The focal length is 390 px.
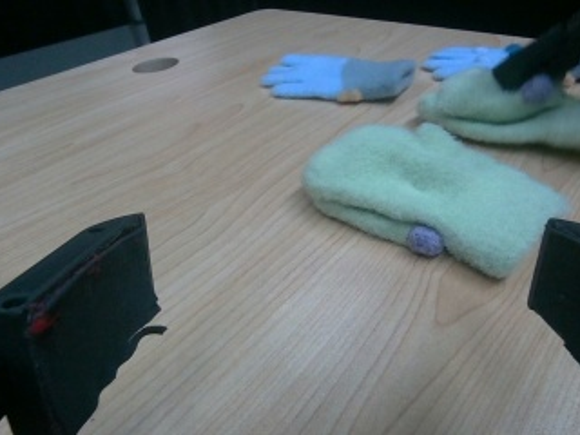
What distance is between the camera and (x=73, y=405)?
2.61 inches

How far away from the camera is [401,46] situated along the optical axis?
1.335 feet

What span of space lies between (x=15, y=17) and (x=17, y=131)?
55.42 inches

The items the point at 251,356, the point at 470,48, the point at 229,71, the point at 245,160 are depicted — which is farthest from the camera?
the point at 229,71

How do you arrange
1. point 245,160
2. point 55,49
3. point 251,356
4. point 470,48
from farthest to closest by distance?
point 55,49, point 470,48, point 245,160, point 251,356

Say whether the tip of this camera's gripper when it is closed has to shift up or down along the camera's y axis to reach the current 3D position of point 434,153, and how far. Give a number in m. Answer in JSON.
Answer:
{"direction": "up", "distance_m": 0.041}

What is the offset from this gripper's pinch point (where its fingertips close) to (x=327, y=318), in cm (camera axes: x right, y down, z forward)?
(0.1, 3.2, 4.1)

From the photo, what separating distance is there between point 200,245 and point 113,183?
91 mm

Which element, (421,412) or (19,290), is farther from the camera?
(421,412)

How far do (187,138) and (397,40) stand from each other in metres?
0.27

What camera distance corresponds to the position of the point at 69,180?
10.10 inches

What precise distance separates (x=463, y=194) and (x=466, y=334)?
6.4 cm

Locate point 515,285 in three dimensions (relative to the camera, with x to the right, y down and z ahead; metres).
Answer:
(0.092, 0.028, 0.156)

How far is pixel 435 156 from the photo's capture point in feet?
0.65

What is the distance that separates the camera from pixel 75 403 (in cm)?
6.7

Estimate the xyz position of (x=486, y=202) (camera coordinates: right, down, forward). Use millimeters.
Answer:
(86, -7, 169)

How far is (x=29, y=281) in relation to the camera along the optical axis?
65mm

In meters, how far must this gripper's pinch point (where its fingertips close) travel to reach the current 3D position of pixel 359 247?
0.07

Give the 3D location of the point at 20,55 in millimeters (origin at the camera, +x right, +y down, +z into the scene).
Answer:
(-932, -563, 1390)

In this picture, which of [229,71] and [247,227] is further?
[229,71]

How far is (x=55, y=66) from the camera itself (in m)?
1.46

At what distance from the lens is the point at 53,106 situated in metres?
0.36

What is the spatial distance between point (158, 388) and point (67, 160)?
0.669 ft

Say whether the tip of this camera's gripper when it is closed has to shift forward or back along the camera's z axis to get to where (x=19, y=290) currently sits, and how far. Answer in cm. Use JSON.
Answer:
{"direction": "back", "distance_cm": 5.1}

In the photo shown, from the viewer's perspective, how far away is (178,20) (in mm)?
1541

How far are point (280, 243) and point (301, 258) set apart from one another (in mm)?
15

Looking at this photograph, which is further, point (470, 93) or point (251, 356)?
point (470, 93)
